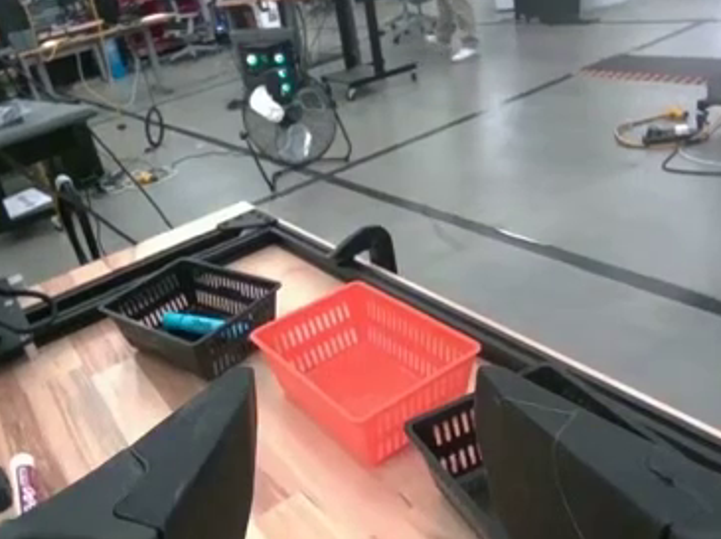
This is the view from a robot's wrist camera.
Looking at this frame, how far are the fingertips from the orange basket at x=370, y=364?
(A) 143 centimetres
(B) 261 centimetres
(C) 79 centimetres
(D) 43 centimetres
(D)
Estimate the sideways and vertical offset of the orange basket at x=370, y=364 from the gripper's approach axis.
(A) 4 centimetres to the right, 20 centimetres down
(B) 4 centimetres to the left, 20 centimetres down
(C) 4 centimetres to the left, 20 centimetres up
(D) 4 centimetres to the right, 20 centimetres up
(A)
